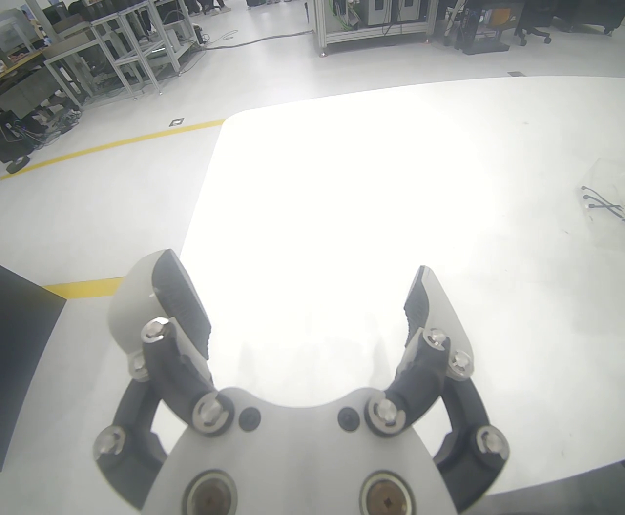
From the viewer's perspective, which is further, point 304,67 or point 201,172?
point 304,67

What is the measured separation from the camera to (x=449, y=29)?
7.234 ft

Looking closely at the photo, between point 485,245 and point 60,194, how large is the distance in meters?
2.612

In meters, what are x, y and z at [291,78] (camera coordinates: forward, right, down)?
(2.242, -0.125, -1.760)

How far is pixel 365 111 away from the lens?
41.4cm

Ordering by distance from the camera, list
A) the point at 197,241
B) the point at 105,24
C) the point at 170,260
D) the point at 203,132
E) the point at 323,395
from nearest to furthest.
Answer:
the point at 170,260
the point at 323,395
the point at 197,241
the point at 203,132
the point at 105,24

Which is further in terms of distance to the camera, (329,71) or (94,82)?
(94,82)

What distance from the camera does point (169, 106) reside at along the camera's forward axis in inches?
90.27

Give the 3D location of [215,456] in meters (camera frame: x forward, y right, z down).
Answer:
(0.053, -0.021, 0.047)

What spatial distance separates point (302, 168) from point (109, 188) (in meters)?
1.946

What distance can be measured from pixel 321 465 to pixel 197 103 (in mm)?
2874

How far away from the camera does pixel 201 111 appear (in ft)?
6.888

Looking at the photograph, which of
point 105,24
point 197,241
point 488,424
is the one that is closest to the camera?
point 488,424

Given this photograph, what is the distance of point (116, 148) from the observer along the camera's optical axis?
6.439ft

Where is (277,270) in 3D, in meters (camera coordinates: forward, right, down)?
(0.252, -0.028, 0.014)

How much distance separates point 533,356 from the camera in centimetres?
17.3

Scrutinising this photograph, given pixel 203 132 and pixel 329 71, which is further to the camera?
pixel 329 71

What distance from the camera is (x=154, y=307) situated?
0.081 m

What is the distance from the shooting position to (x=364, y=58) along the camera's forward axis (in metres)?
2.303

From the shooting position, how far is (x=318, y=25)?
7.615ft

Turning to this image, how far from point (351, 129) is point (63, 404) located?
1417mm

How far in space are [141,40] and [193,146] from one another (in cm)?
214.0

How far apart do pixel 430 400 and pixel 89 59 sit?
171.69 inches
